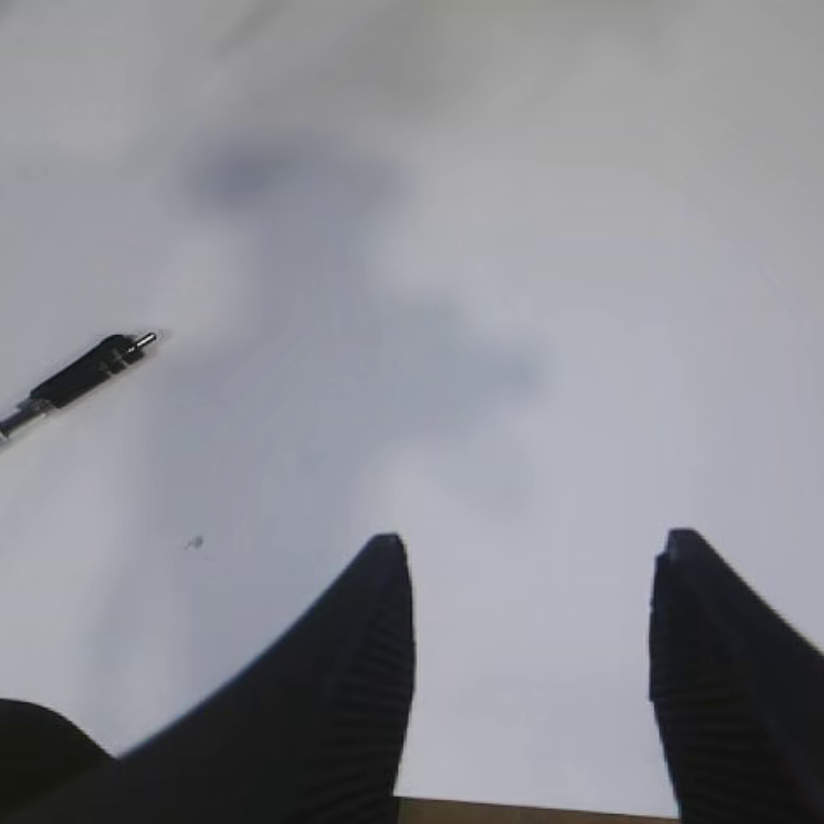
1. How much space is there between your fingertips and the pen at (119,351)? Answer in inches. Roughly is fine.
13 in
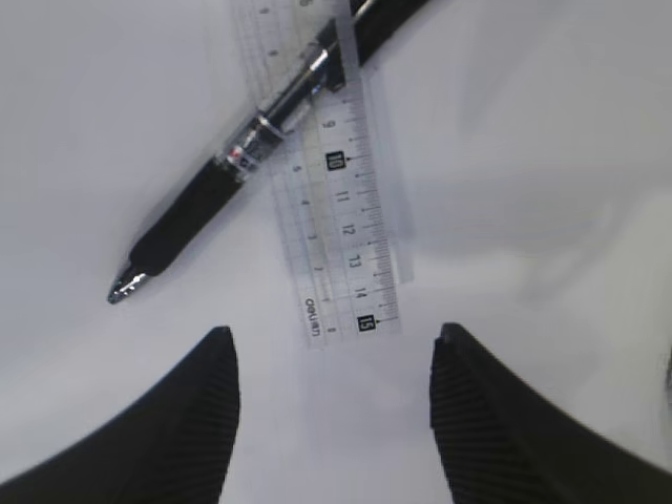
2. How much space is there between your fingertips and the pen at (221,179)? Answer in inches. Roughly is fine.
2 in
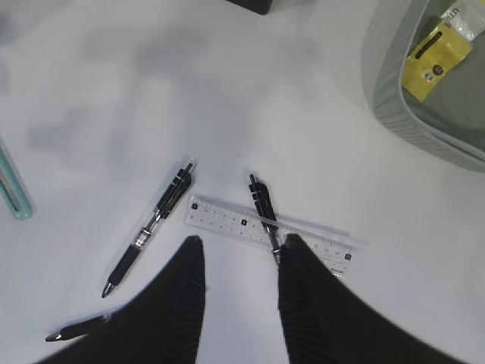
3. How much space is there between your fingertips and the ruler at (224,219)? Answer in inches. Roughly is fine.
9 in
